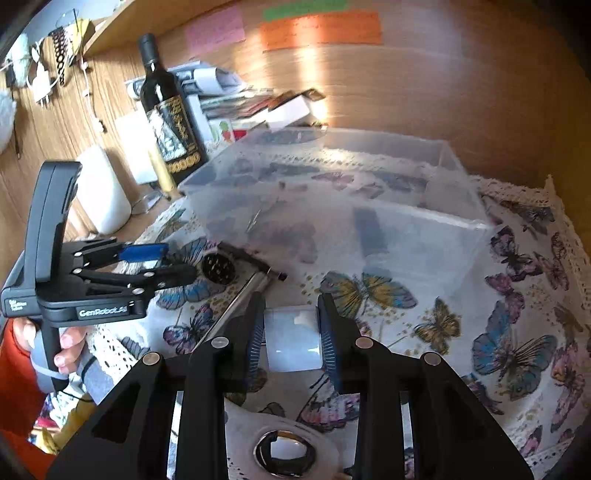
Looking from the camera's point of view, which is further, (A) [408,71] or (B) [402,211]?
(A) [408,71]

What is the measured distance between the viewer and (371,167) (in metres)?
0.309

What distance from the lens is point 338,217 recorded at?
0.153 metres

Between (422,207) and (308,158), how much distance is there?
7.05 inches

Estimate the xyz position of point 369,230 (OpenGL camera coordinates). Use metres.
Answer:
(0.055, 0.010, -0.151)

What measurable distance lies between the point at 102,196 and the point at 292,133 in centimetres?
32.8

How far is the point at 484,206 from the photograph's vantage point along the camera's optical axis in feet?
0.721

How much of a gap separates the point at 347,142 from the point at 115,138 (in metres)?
0.429

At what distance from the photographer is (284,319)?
0.107 meters

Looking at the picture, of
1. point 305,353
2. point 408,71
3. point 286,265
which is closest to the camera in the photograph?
point 305,353

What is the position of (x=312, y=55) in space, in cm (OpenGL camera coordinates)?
(3.7, 31.8, -28.2)

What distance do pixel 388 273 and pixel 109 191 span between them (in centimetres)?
42.3

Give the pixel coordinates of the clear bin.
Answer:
(425, 236)

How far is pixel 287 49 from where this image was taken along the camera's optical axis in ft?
0.938

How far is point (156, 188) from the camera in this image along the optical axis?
1.337 feet

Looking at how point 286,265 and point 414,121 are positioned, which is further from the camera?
point 414,121

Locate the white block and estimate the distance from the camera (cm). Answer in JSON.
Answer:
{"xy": [292, 341], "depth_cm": 10.4}

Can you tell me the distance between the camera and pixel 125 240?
296 millimetres

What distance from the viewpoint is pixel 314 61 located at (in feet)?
0.953
